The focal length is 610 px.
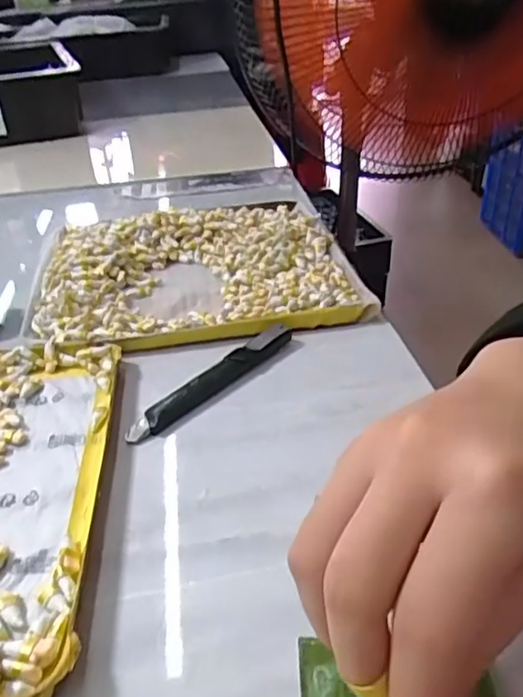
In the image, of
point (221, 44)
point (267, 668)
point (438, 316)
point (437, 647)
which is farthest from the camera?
point (438, 316)

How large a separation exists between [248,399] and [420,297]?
175.0cm

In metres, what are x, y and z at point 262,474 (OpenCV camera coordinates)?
(0.000, 0.062, 0.294)

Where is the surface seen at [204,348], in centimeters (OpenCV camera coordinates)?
(-3.8, 0.1, 40.1)

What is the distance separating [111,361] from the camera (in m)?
0.373

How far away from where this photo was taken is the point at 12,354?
0.378 metres

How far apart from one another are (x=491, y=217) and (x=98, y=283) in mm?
2030

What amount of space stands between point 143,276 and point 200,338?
0.378 feet

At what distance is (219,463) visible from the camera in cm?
29.9

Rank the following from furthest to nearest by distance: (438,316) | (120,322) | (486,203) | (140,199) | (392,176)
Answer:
(486,203), (438,316), (392,176), (140,199), (120,322)

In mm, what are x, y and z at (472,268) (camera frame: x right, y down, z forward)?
(654, -240, 1965)

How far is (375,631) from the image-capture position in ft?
0.490

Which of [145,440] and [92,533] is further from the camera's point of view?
[145,440]

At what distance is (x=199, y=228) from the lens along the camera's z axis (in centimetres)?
53.0

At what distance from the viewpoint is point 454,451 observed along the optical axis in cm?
15.3

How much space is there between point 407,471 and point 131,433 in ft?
0.650

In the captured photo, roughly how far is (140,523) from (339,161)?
64.0cm

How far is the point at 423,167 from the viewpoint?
847mm

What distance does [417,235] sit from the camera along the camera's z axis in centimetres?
189.6

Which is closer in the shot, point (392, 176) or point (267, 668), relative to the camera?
point (267, 668)

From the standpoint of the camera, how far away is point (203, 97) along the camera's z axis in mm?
1338

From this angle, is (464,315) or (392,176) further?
(464,315)

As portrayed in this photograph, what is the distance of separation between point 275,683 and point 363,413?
0.162 m
